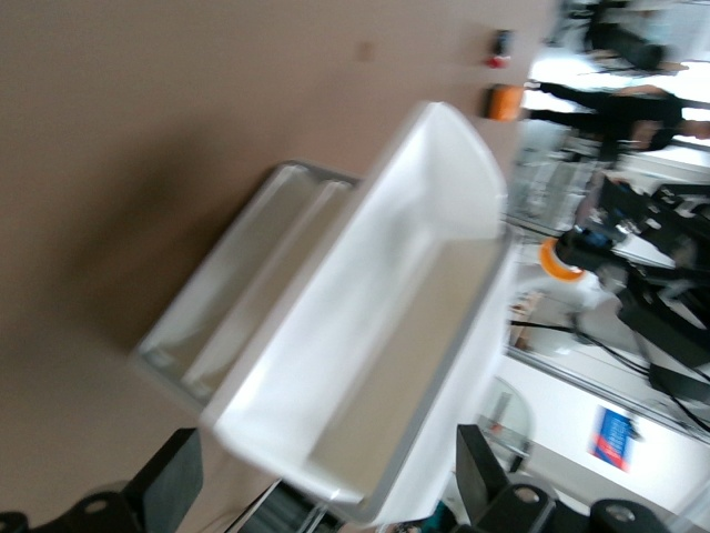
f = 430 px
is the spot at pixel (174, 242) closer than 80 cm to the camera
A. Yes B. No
A
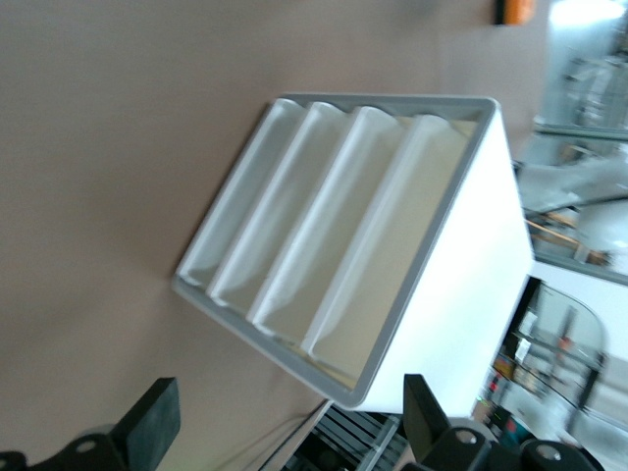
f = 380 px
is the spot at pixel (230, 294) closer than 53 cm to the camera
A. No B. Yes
B
